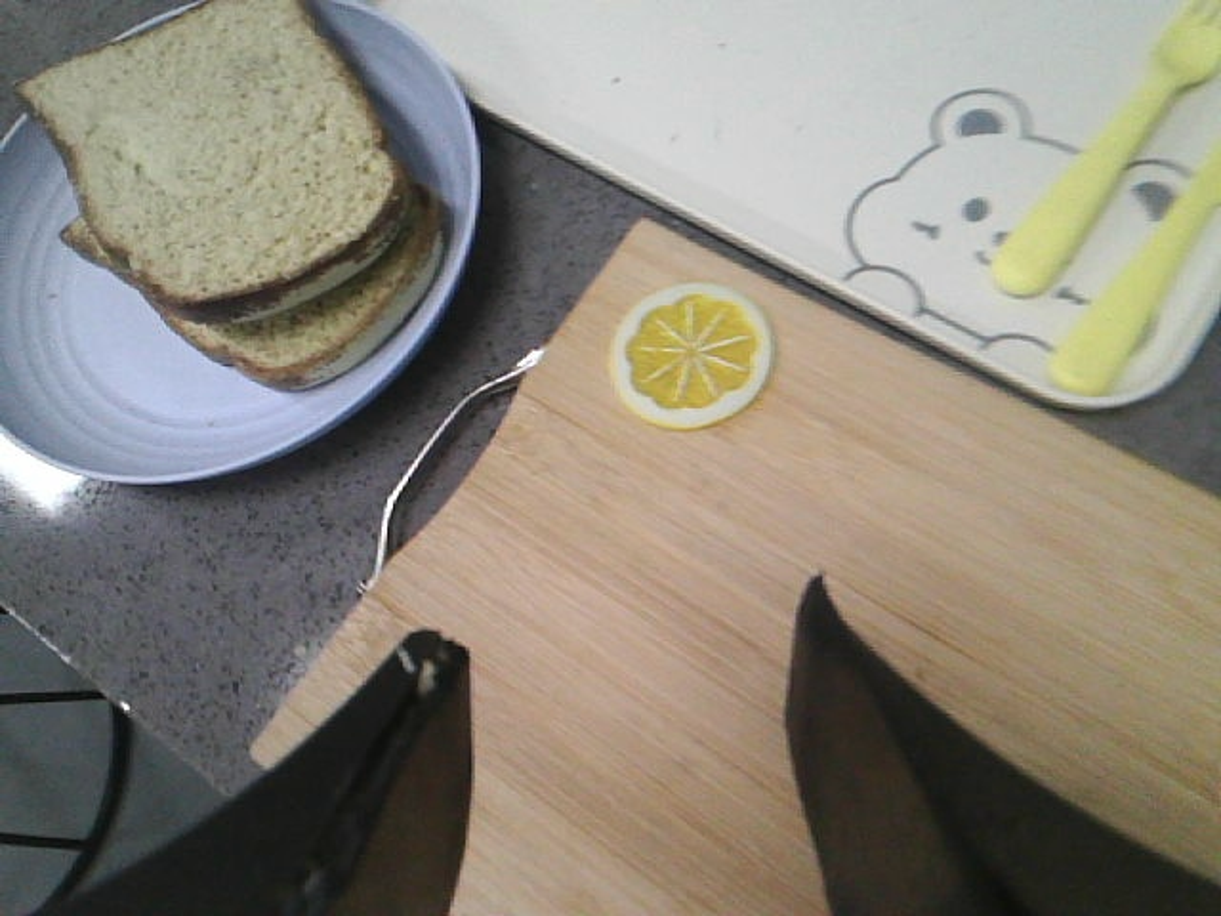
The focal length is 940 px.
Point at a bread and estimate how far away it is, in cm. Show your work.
Location: (239, 182)
Opposite edges: (92, 228), (363, 90)
Apparent size = √((363 − 92)² + (228 − 90)²) = 304 px
True size ≈ 10.8 cm
Depth = focal length × true size / apparent size = 940 × 10.8 / 304 = 33.4 cm
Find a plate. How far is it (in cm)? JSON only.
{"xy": [107, 395], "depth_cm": 38.6}
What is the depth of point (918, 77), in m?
0.379
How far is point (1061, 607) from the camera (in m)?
0.291
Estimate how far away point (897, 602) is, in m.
0.299
